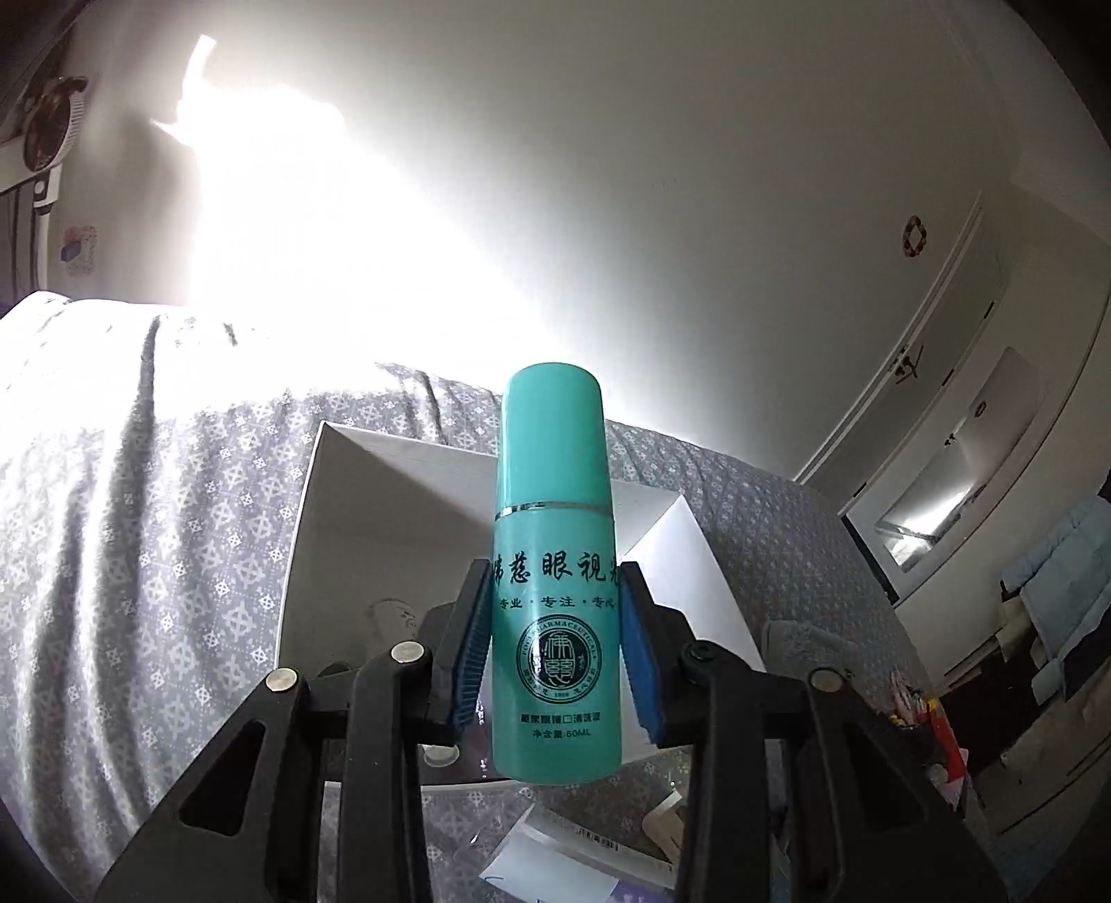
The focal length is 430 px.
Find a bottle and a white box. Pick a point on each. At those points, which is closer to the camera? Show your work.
Bottle: at (557, 622), depth ~ 9.9 cm
White box: at (395, 519), depth ~ 31.3 cm
Compare the depths: 9.9 < 31.3
Closer to the camera: bottle
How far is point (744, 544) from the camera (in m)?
0.56
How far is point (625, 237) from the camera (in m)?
0.90
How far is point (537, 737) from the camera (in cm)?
9.0
